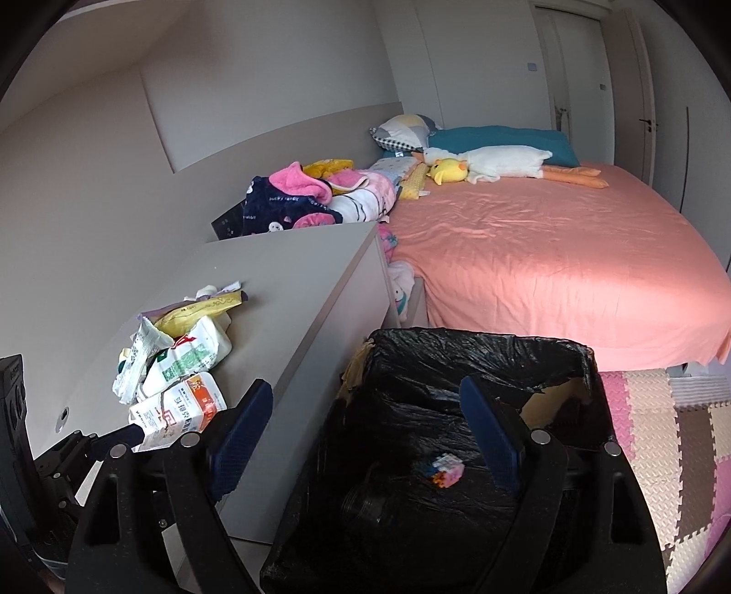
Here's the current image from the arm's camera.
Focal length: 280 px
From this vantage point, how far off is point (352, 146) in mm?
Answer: 1406 mm
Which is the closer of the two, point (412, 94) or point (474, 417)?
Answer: point (474, 417)
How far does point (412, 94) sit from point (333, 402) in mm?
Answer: 2933 mm
